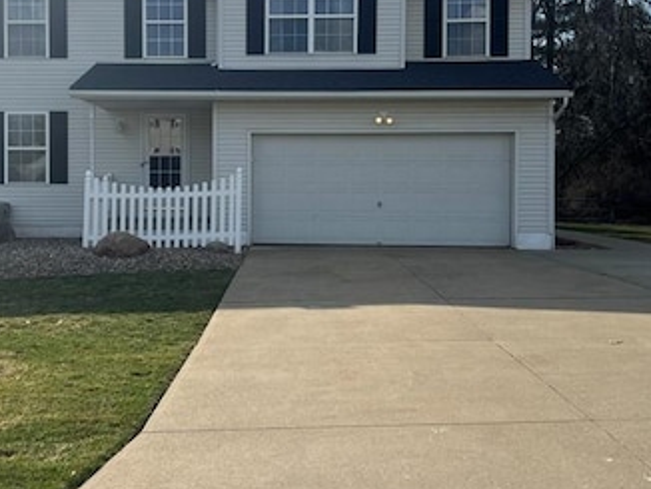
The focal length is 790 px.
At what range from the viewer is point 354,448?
15.0ft

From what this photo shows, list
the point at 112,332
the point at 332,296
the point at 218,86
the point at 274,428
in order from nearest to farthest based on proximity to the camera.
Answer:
the point at 274,428, the point at 112,332, the point at 332,296, the point at 218,86

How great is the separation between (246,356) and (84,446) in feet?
7.74

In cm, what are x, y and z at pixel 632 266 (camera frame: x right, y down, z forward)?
(488, 32, 1315)

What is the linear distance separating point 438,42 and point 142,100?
638cm

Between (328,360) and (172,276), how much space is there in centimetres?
515

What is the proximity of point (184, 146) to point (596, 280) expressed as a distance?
9.22 m

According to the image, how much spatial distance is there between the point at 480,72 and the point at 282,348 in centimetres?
1043

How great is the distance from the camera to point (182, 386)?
19.0 feet

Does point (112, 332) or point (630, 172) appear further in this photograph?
point (630, 172)

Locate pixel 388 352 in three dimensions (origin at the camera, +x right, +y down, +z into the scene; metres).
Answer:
(0.52, 0.92, 6.89)

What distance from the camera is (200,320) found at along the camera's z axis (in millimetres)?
8218

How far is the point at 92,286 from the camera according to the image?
1034 centimetres

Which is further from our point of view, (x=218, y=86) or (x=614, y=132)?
(x=614, y=132)

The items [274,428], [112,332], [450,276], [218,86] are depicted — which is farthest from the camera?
[218,86]

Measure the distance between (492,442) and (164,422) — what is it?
198cm

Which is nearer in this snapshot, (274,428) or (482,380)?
(274,428)

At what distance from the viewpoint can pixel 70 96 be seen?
15.7 meters

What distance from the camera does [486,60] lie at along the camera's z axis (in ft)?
54.8

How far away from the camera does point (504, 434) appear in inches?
191

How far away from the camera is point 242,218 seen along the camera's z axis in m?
15.0

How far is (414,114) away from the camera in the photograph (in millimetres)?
15309

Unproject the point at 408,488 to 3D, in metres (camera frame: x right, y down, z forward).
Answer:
(0.40, 1.20, 4.03)
